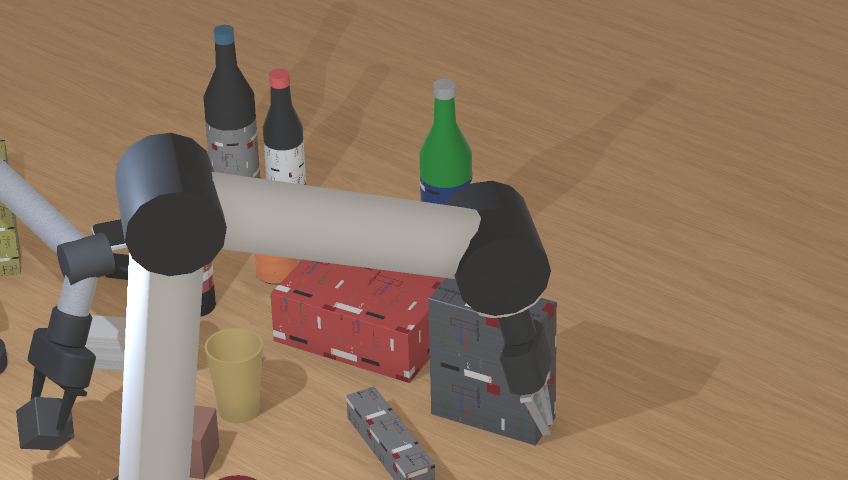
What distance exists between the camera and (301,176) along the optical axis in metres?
3.81

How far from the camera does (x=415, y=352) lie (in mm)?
3477

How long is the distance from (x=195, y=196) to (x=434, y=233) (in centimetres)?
31.0

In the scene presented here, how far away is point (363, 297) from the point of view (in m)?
3.51

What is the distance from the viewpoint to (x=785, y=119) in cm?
401.6

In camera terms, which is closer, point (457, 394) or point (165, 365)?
point (165, 365)

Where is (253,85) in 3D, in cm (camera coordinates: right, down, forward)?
(-28.0, -25.4, 413.5)

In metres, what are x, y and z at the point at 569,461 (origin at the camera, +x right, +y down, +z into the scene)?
(0.193, 0.294, 3.344)

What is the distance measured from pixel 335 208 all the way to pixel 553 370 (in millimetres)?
656

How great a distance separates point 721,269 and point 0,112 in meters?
1.22

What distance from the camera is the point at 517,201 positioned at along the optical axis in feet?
9.63

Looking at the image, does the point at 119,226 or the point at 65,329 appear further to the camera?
the point at 119,226

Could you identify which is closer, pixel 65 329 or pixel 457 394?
pixel 65 329

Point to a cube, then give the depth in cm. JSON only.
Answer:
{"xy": [42, 424], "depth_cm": 319.8}

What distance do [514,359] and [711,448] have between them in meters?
0.51

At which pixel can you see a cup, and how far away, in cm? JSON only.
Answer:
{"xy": [235, 372], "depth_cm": 336.1}

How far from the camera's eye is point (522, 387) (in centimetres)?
296.4

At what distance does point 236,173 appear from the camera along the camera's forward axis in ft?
12.44

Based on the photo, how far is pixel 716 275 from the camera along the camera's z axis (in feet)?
12.06
